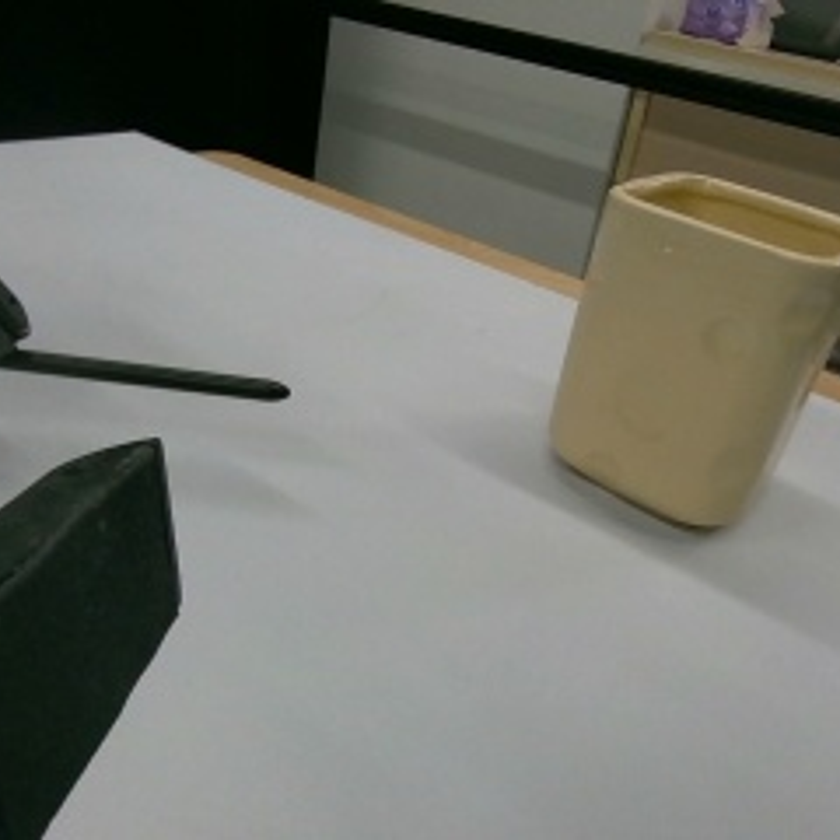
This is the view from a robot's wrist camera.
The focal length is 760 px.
Query: Should a centred tool travel towards or away from the left side of the frame to grab the beige square cup?
Result: Away from.
Query: Measured horizontally, which side edge of the photo is a longer distance from the beige square cup: left or right?
Result: Left.
